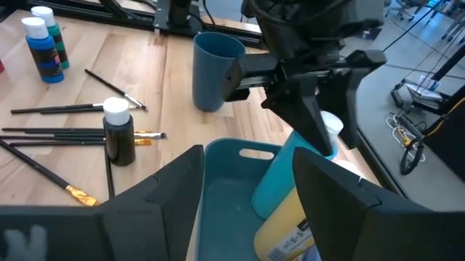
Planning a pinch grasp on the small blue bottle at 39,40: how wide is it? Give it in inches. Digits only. 1.4
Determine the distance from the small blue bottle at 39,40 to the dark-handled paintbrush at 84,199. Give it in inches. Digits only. 10.2
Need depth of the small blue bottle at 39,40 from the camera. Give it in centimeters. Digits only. 35.3
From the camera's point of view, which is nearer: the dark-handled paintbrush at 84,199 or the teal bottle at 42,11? dark-handled paintbrush
